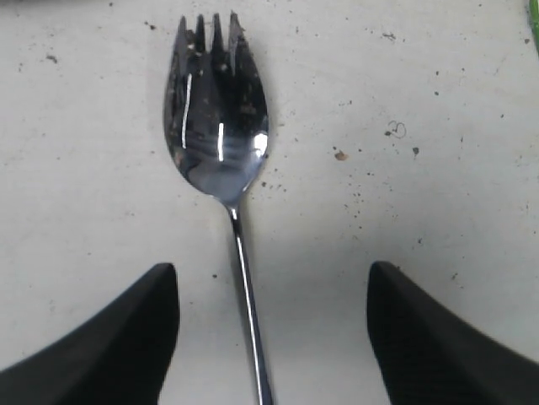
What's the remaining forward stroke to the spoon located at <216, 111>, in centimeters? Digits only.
3.8
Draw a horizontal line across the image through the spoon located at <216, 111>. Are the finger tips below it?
yes
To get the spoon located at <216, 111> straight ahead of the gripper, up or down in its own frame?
up
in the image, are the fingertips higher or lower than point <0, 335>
higher
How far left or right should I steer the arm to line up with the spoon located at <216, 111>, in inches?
0.8 to the left
